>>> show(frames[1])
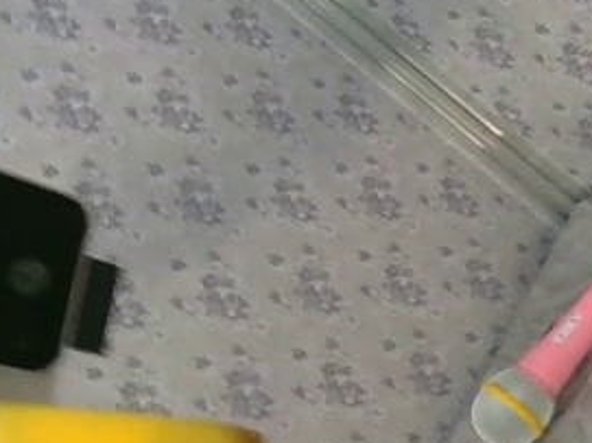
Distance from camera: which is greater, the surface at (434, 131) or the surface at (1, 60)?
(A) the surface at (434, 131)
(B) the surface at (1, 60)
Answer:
A
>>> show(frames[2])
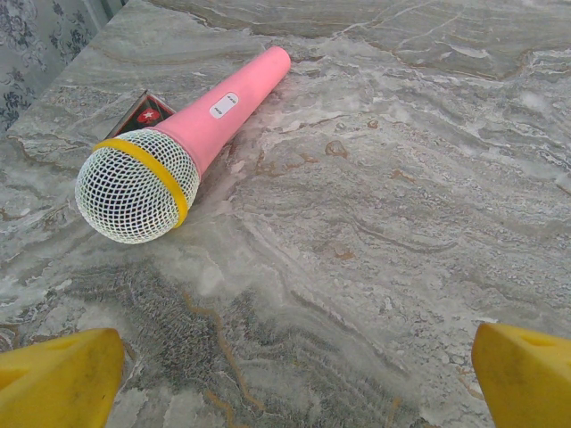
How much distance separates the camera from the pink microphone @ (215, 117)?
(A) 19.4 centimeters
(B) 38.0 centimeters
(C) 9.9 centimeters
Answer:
A
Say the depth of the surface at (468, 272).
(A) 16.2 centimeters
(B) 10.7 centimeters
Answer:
A
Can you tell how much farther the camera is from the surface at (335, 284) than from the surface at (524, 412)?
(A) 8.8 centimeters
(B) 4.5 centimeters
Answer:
A
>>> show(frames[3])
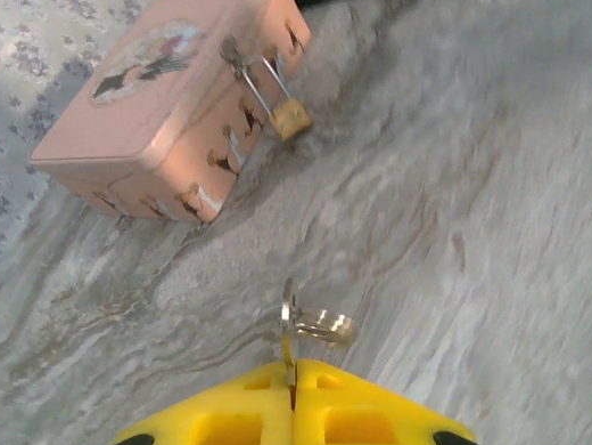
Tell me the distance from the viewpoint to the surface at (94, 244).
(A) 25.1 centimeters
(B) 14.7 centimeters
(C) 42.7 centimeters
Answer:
C
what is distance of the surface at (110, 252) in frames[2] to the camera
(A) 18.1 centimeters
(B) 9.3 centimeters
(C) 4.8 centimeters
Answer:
A
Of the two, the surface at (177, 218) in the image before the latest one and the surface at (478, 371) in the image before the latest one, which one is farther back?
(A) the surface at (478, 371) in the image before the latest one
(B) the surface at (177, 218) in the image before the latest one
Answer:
B
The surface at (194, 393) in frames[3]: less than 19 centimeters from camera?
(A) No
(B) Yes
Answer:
A
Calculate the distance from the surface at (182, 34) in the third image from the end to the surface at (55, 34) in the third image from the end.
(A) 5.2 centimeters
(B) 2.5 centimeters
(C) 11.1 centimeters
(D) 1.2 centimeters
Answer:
C
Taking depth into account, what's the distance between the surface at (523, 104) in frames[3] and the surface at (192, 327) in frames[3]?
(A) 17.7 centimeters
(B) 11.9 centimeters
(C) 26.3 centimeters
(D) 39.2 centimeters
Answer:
C
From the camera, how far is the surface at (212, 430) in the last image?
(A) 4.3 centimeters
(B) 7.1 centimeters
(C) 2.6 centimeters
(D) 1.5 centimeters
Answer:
B
